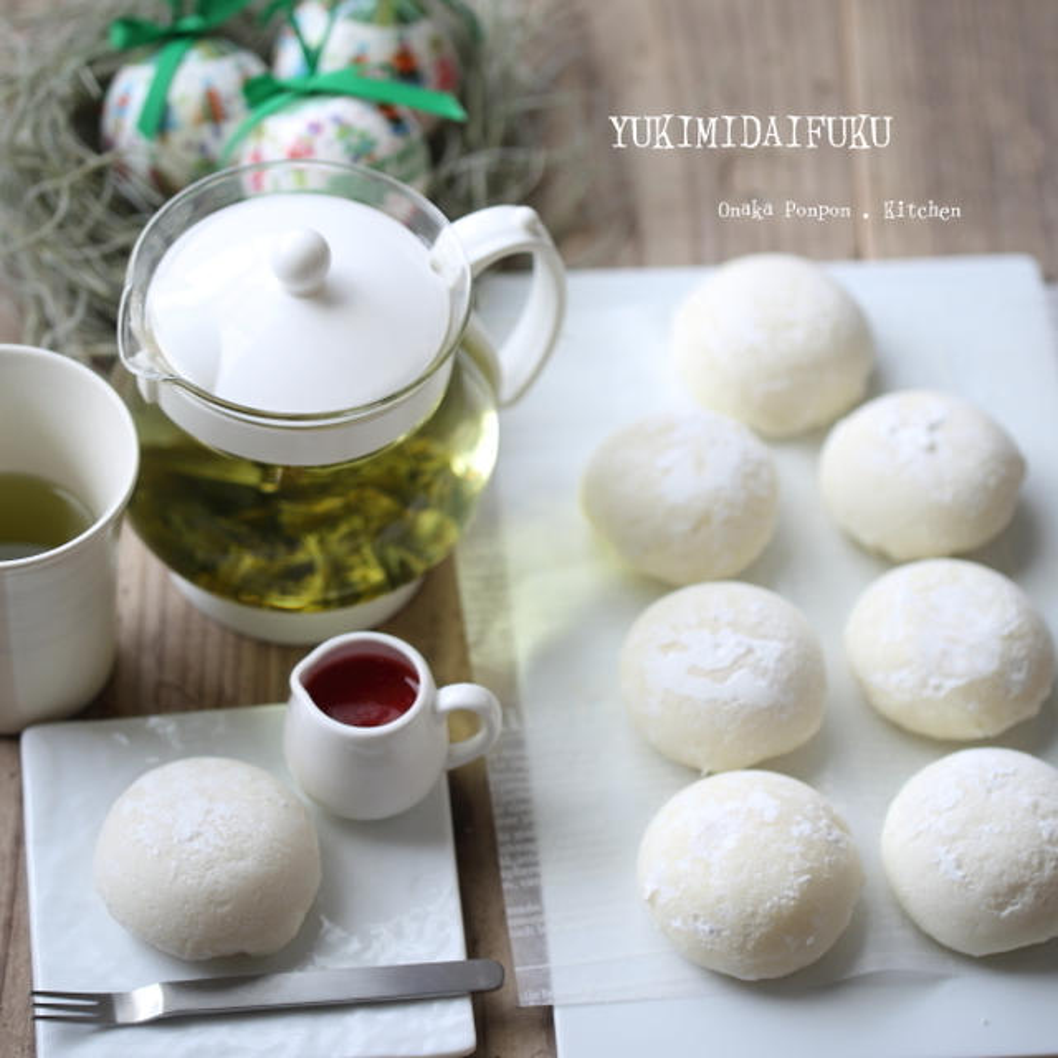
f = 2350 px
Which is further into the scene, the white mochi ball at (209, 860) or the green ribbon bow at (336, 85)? The green ribbon bow
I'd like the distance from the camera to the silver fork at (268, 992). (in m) 0.66 m
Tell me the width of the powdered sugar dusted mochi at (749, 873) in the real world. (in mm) 58 mm
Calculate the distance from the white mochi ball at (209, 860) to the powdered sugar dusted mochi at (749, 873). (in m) 0.15 m
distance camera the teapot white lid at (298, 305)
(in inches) 25 in
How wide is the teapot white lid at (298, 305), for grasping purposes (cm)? 8 cm
